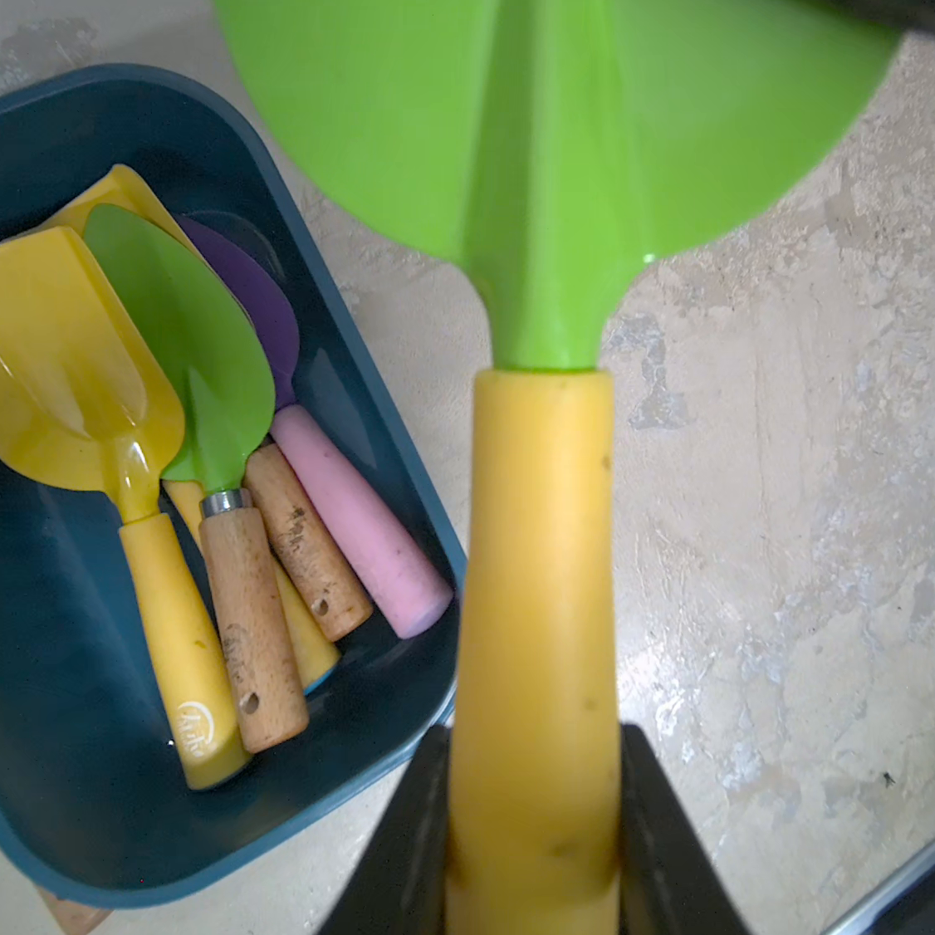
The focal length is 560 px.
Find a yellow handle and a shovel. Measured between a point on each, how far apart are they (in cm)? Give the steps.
Yellow handle: at (537, 777), depth ≈ 6.8 cm
Shovel: at (17, 320), depth ≈ 17.9 cm
Difference in the image plane ≈ 18.3 cm
Depth difference = 17.9 − 6.8 = 11.1 cm
Total distance = √(difference in the image plane² + depth difference²) = √(18.3² + 11.1²) = 21.4 cm
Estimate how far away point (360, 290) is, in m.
0.254
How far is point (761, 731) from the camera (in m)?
0.275
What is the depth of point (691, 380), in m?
0.278
